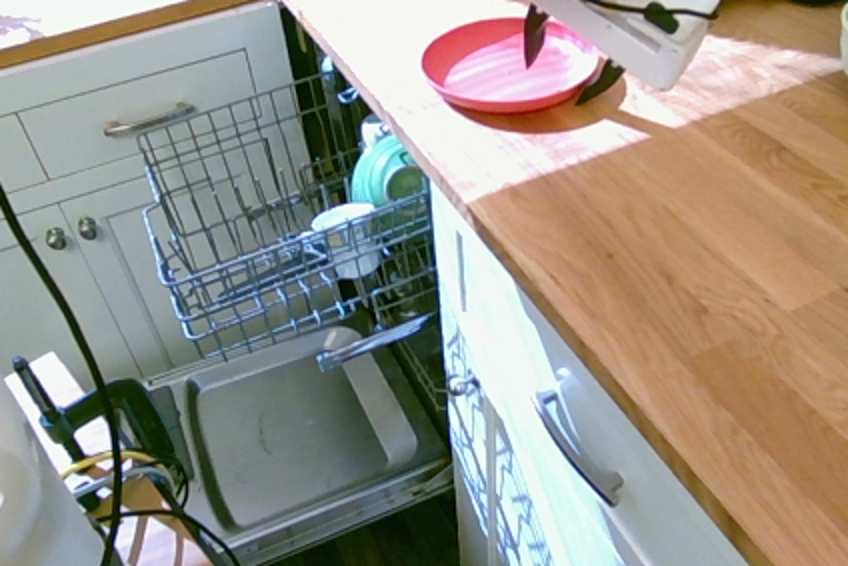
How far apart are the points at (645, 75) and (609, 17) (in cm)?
6.3
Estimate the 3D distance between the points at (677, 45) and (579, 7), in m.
0.10
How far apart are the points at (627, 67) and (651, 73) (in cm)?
3.1
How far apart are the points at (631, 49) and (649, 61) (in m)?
0.02
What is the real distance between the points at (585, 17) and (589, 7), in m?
0.01
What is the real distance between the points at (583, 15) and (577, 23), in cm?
1.3
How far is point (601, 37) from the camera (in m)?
0.72
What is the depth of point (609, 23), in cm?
69.9
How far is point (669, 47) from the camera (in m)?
0.67
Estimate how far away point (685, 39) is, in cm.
63.8
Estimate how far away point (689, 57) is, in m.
0.67
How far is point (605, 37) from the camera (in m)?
0.71
